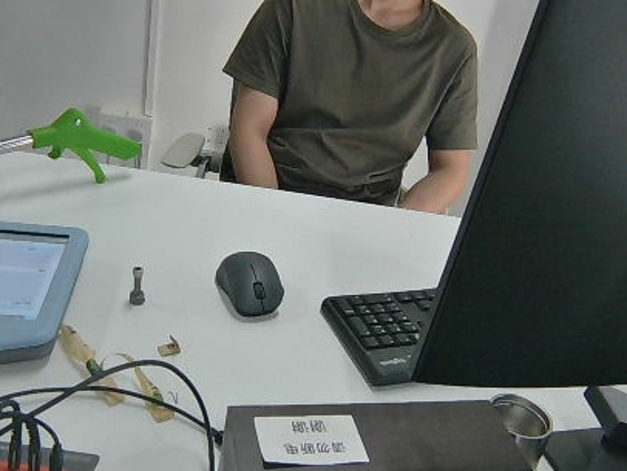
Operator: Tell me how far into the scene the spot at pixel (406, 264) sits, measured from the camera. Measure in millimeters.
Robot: 946 millimeters
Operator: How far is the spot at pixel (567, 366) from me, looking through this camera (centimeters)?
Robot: 53.1 centimeters
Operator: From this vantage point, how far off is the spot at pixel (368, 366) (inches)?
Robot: 28.5 inches
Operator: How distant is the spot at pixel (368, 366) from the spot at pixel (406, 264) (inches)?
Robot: 9.8 inches
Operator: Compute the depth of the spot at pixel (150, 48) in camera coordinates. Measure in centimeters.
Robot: 219.3 centimeters
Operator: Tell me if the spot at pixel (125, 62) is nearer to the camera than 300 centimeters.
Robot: yes
